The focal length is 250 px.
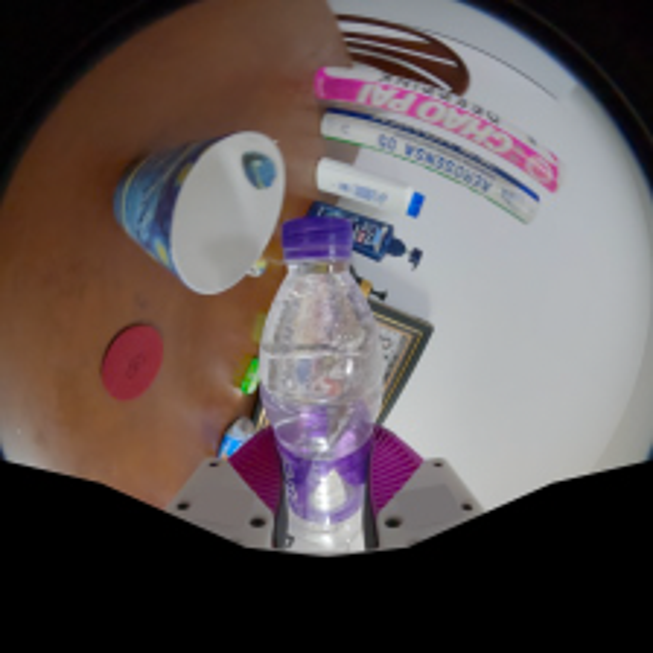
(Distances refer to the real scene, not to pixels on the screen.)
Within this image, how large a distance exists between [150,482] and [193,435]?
13.6cm

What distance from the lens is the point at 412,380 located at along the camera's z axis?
669 millimetres

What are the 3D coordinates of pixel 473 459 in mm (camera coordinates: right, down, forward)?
(504, 464, 680)

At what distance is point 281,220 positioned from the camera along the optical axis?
385 mm

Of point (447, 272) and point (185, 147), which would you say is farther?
point (447, 272)

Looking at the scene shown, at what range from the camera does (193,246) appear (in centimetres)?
12.7

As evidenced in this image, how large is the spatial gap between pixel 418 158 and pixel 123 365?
47.2cm

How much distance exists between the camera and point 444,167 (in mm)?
306

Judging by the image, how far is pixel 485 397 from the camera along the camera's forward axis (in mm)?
630

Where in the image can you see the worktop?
(88,249)

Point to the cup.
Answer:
(199, 211)

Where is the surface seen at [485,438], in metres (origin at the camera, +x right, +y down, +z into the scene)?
(0.518, 0.375, 0.657)

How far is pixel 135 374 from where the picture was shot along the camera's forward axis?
0.207 metres

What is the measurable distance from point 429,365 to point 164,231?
67.7 cm

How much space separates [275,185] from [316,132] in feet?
0.947

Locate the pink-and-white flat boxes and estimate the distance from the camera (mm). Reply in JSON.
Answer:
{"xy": [438, 123], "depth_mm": 230}

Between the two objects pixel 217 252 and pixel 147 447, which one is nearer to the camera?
pixel 217 252

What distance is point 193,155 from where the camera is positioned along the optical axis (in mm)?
83

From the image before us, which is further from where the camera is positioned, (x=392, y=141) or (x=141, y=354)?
(x=392, y=141)

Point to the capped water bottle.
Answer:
[316,365]

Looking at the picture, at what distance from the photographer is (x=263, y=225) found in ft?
0.534
